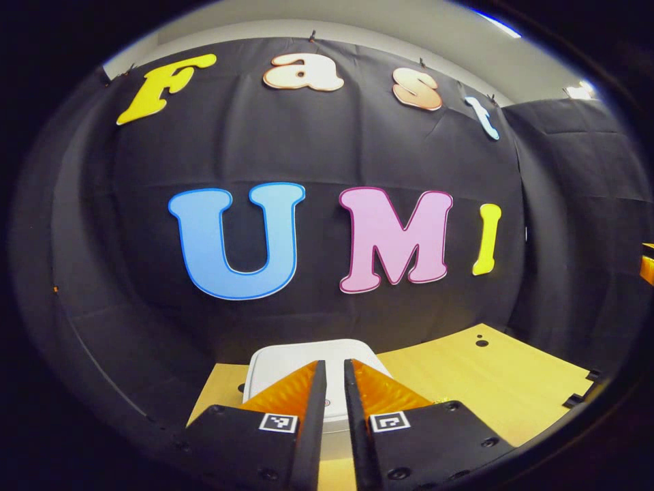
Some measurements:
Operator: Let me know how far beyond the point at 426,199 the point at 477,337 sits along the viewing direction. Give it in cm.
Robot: Roughly 9.4 centimetres farther from the camera.
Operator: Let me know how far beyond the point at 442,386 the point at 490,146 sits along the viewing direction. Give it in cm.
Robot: Roughly 14.7 centimetres farther from the camera.
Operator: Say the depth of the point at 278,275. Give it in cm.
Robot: 52.8 centimetres, roughly.
